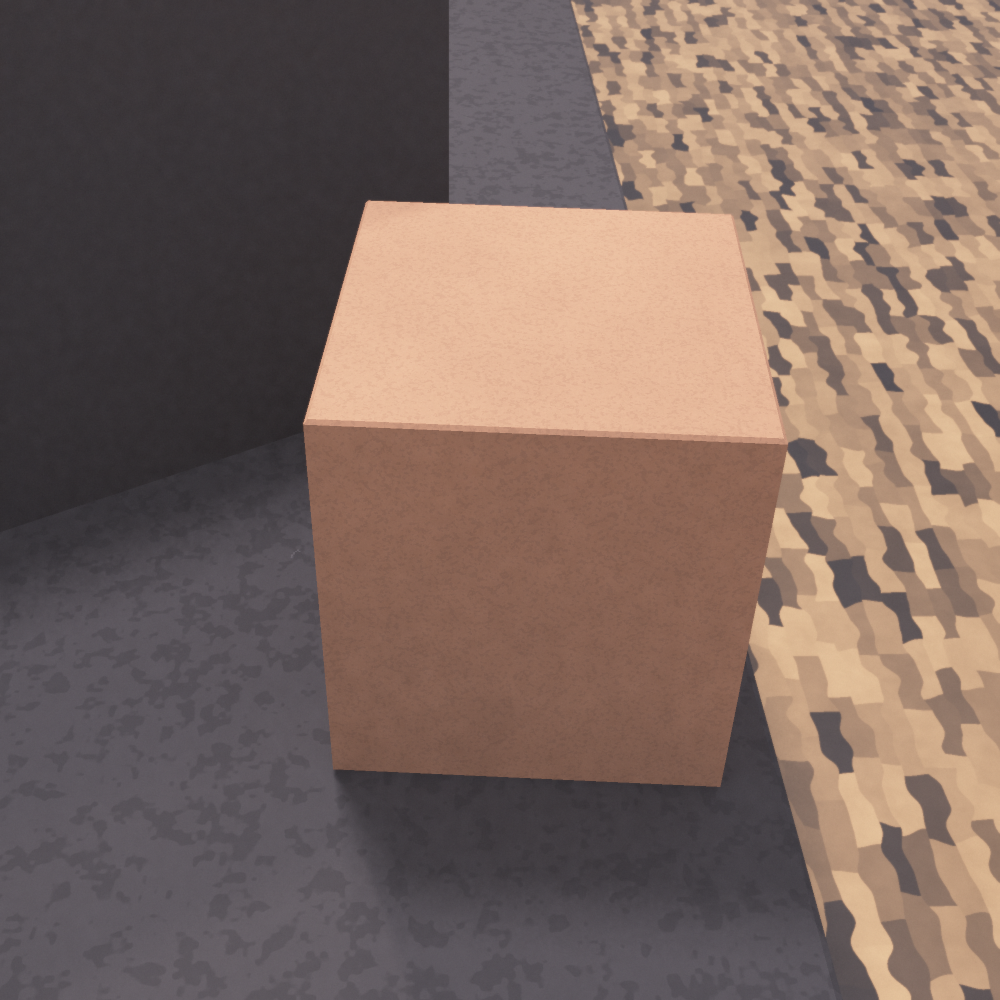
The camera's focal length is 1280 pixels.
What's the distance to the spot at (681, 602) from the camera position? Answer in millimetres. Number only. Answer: 263
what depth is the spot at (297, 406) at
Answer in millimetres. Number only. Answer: 402
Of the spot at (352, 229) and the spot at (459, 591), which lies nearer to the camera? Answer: spot at (459, 591)
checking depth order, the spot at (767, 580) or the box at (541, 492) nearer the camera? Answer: box at (541, 492)
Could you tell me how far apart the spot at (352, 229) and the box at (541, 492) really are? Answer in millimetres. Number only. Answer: 161
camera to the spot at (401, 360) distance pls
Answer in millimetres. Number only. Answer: 256
